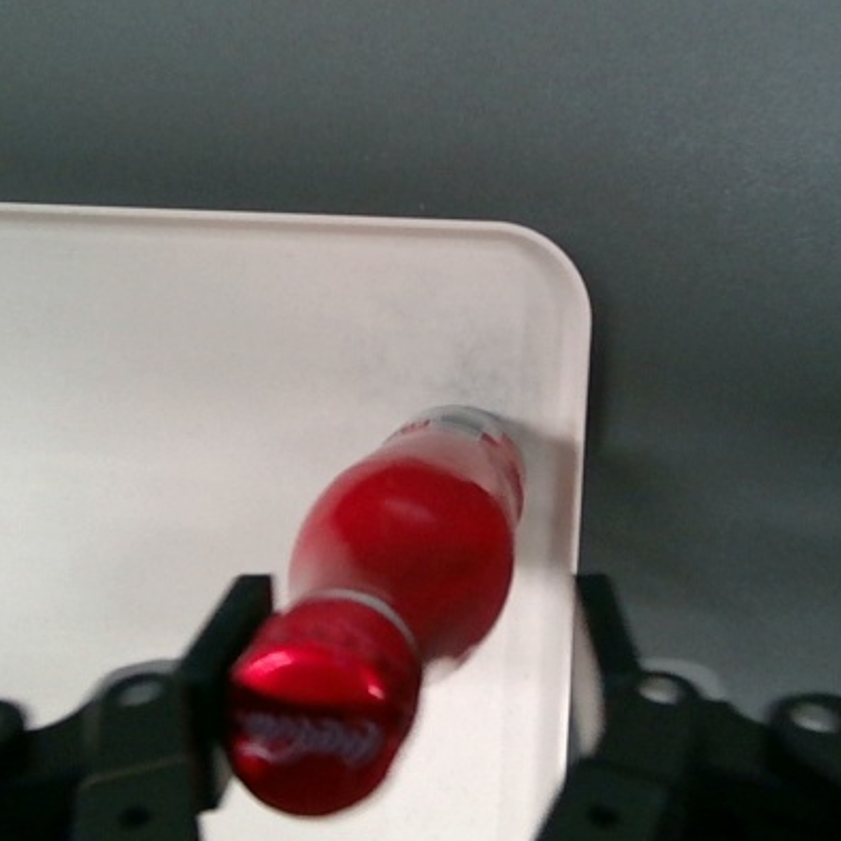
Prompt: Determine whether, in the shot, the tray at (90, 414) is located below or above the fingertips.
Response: The tray at (90, 414) appears above the fingertips in the shot.

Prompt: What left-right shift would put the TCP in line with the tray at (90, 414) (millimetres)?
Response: That's 132 millimetres left.

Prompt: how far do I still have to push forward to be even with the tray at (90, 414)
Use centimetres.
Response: Looks like 15.4 centimetres.

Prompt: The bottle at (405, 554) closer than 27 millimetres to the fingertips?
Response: Yes

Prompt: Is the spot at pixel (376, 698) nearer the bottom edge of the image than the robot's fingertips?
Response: Yes.

